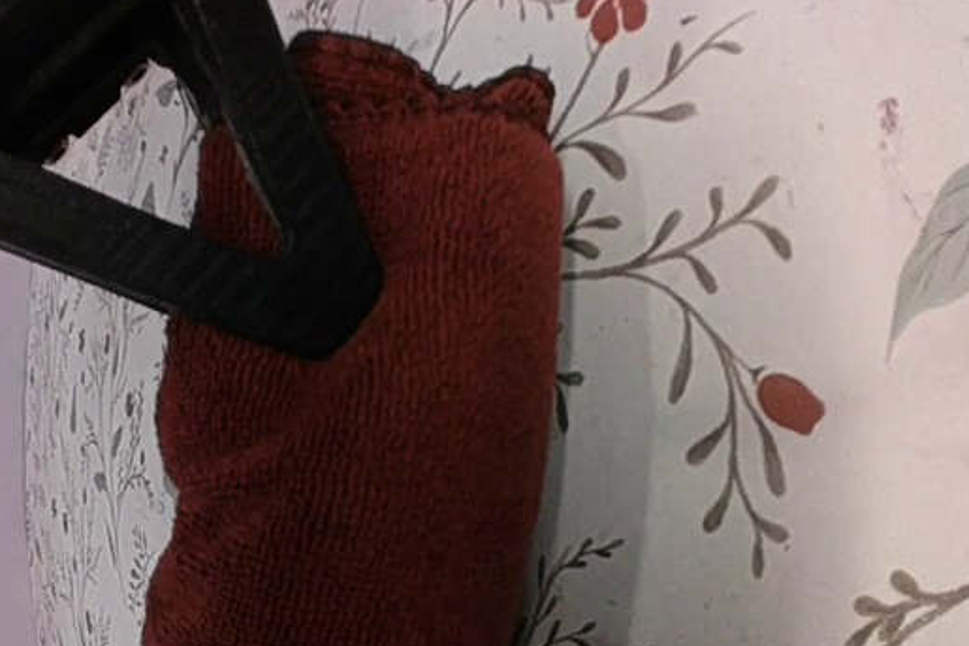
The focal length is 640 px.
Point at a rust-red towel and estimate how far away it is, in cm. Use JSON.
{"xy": [335, 588], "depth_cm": 8.1}
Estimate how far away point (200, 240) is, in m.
0.076
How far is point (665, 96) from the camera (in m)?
0.094
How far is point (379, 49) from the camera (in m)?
0.088
